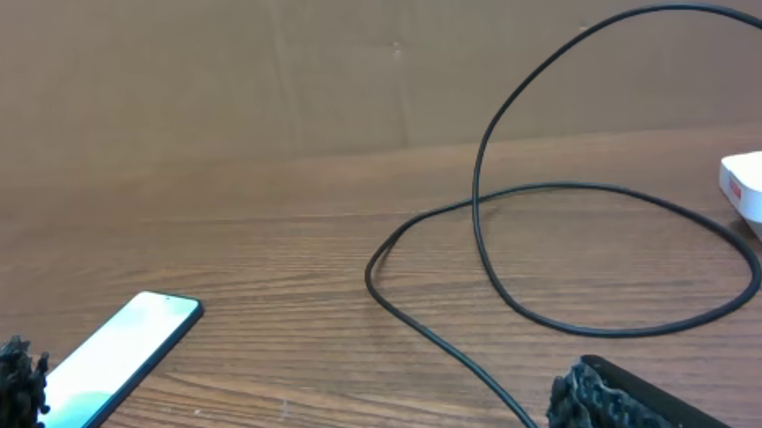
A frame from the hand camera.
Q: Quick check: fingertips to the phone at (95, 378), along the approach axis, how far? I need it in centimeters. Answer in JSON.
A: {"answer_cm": 21.5}
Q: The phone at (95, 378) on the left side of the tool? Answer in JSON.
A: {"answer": true}
